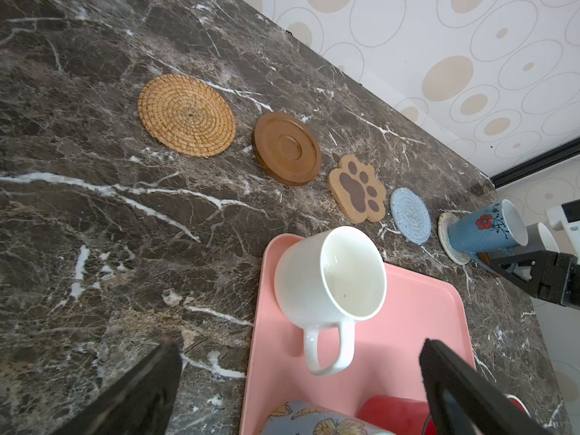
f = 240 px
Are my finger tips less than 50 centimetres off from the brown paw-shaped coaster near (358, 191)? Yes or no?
yes
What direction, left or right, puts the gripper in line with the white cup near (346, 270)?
right
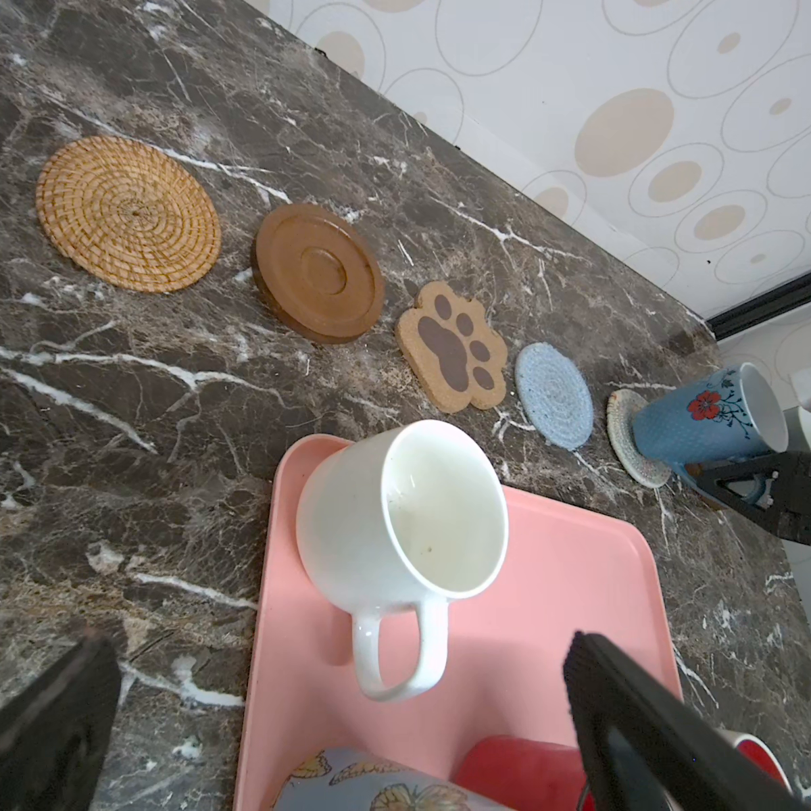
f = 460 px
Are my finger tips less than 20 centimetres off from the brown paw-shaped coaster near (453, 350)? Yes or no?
no
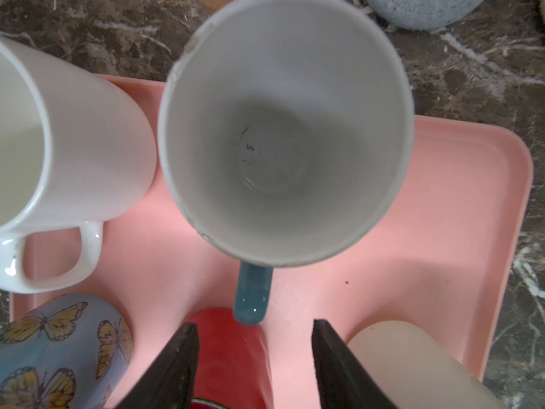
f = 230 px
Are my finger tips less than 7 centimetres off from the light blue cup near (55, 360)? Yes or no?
no
